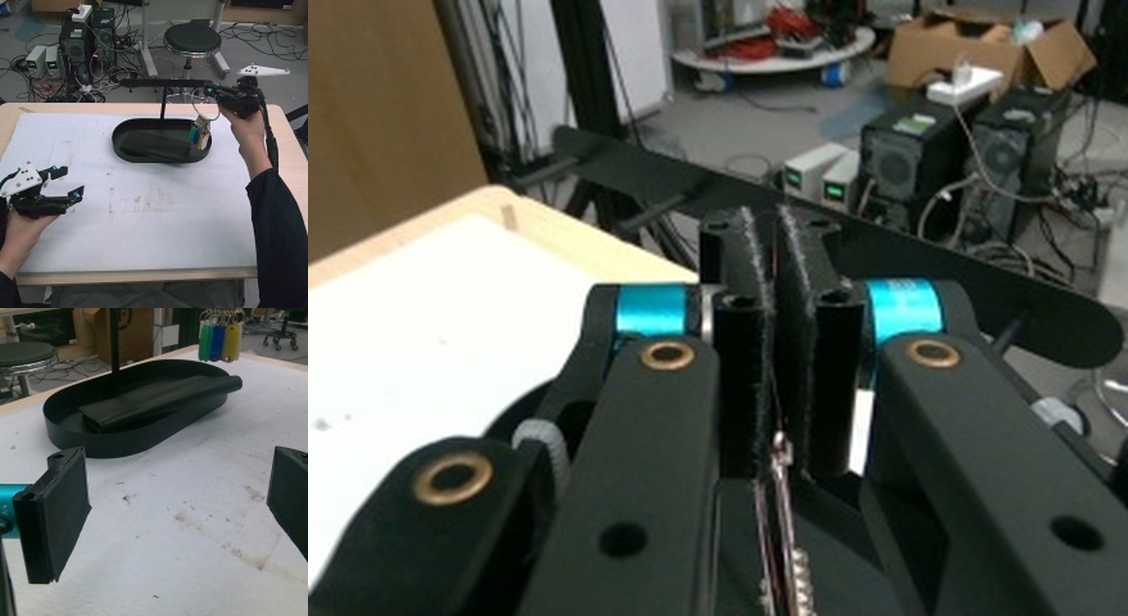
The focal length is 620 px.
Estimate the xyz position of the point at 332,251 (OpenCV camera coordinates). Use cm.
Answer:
(-111.8, -16.5, 176.6)

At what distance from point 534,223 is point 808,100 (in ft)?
7.146

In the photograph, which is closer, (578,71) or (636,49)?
(578,71)

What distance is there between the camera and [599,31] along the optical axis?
1298 mm

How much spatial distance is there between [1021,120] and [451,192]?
1.635m

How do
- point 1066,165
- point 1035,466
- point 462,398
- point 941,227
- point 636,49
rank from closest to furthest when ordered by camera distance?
point 1035,466 < point 462,398 < point 941,227 < point 1066,165 < point 636,49

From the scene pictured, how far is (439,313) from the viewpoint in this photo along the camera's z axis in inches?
20.06

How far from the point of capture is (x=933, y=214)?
1.584 meters

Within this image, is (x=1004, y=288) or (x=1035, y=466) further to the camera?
(x=1004, y=288)

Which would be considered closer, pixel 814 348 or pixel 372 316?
pixel 814 348

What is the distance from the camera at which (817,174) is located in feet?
5.766

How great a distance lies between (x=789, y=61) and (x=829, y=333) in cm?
277.6

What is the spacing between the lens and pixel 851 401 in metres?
0.088

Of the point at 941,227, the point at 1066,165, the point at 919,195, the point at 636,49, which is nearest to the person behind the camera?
the point at 919,195

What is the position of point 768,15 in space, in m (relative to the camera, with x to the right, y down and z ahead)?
(0.233, -1.329, 2.768)

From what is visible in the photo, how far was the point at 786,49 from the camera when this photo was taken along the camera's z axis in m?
2.671

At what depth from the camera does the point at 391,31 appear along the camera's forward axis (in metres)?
1.623

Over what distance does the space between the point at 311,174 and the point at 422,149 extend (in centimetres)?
29.8

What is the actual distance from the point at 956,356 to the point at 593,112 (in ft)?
4.627

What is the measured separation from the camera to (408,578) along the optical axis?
47 millimetres

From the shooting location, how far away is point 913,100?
1.573 metres

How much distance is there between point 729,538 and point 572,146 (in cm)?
21.2

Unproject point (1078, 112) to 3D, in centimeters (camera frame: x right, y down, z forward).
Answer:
(133.4, -72.5, 226.1)
